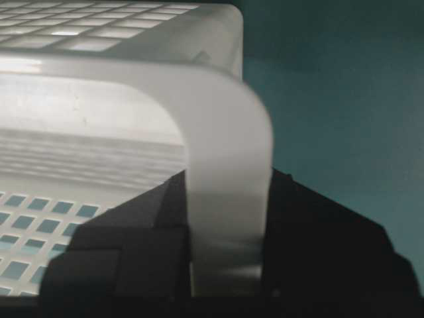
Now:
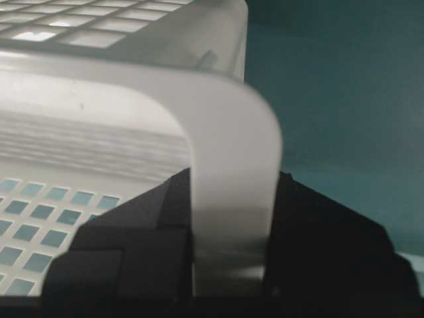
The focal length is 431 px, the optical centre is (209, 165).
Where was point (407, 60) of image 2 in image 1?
[392, 134]
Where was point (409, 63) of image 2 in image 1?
[394, 137]
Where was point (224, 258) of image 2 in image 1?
moved
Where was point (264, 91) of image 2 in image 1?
hidden
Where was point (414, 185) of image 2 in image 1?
[412, 249]
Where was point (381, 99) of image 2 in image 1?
[370, 171]
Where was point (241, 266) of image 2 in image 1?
moved
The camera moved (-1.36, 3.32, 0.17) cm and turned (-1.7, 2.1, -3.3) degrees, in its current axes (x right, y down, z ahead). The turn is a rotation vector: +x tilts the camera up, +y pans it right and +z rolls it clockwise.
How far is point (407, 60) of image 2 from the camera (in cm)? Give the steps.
Match in image 1: (392, 134)
Lens distortion: small
Corrected for the turn = (392, 134) rotated by (1.7, -2.1, 3.3) degrees = (376, 132)
Parallax in y = 132 - 60 = 72 px
Pixels from centre = 132 - 165 = -33 px
Depth = (focal length * move down - pixels from centre * move ahead) / parallax = (431 * 3.32 - (-33) * 0.17) / 72 = (1430.92 - (-5.61)) / 72 = 1436.53 / 72 = 20.0 cm
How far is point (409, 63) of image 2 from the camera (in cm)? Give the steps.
Match in image 1: (394, 137)
Lens distortion: small
Corrected for the turn = (394, 137) rotated by (1.7, -2.1, 3.3) degrees = (378, 135)
Parallax in y = 135 - 63 = 72 px
Pixels from centre = 135 - 165 = -30 px
Depth = (focal length * move down - pixels from centre * move ahead) / parallax = (431 * 3.32 - (-30) * 0.17) / 72 = (1430.92 - (-5.1)) / 72 = 1436.02 / 72 = 19.9 cm
